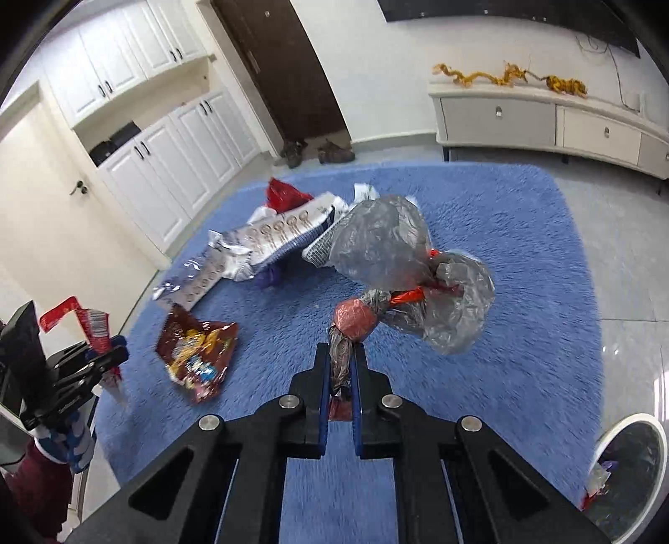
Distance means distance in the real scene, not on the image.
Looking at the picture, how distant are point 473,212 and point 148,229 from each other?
1.942 metres

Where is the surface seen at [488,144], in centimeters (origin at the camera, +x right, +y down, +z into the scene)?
(73.3, -68.9, 97.6)

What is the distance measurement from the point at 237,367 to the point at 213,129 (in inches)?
91.61

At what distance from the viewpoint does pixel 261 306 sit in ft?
0.861

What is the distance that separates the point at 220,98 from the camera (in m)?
1.710

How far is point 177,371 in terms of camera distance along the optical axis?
230 mm

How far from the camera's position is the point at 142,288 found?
1544mm

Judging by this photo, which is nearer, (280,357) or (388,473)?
(388,473)

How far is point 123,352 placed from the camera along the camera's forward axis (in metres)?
0.194

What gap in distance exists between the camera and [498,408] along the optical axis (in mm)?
128

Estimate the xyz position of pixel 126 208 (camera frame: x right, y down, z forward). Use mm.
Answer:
(-1441, -520, 1238)

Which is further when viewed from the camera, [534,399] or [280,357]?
[280,357]

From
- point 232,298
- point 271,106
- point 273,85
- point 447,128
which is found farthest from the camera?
point 271,106

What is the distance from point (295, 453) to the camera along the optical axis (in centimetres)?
6.3

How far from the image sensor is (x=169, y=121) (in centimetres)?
136.1

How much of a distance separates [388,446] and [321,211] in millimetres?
221

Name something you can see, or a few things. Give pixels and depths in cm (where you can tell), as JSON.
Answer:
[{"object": "low TV console", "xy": [543, 121]}, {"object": "small red wrapper", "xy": [284, 194], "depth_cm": 26.6}, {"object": "round white-rimmed bin", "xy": [627, 473]}, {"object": "dark red snack bag", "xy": [196, 356], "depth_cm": 23.4}, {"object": "blue rug", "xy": [522, 234], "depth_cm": 20.2}, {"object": "crumpled clear plastic bag", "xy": [401, 255]}]

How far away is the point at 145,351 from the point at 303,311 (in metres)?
0.270
